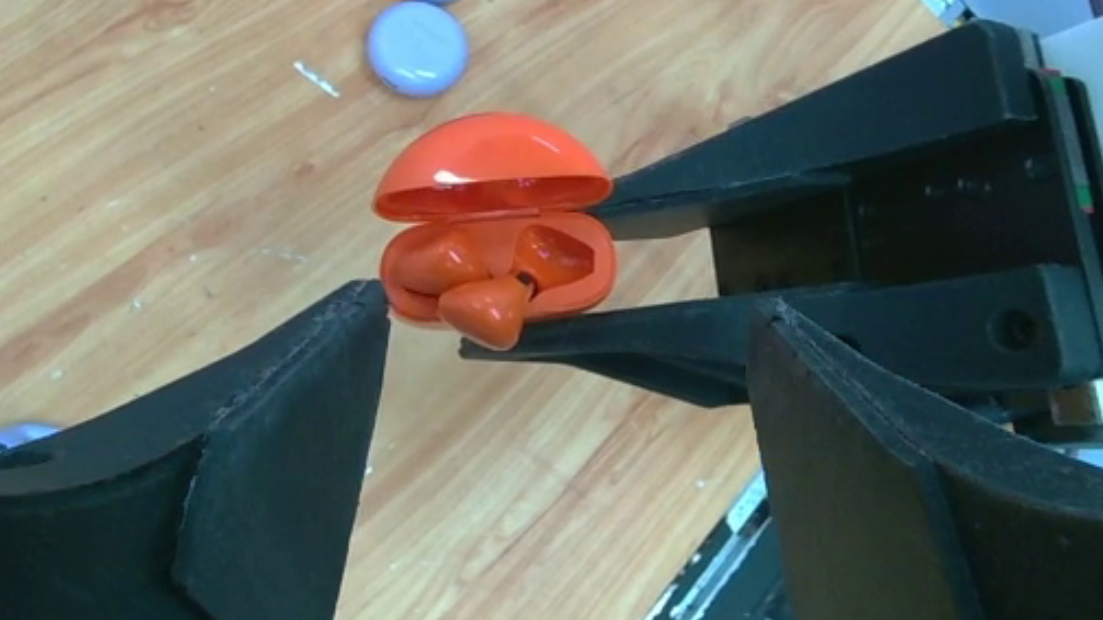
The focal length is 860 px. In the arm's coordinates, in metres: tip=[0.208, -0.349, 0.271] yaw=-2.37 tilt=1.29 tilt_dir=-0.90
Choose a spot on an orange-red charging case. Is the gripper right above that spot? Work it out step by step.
Orange-red charging case: at (485, 174)
Where the gripper would land: (521, 337)
Offset right in the picture ~ -0.014 m
Offset up in the picture ~ 0.026 m
Picture right, in the arm's axes = (cos(yaw), sin(yaw)) = (cos(-2.37), sin(-2.37)) = (-0.717, -0.697)
Picture up, in the arm's axes = (-sin(yaw), cos(yaw)) = (0.697, -0.717)
Move = offset right * picture right + offset up * picture up = -0.014 * (-0.717, -0.697) + 0.026 * (0.697, -0.717) = (0.028, -0.009) m
Target = tip + move = (0.208, -0.349) + (0.028, -0.009) = (0.236, -0.358) m
Distance to move = sqrt(0.028**2 + (-0.009)**2) = 0.029 m
Lined up (within 0.02 m)? 0.029 >= 0.02, so no
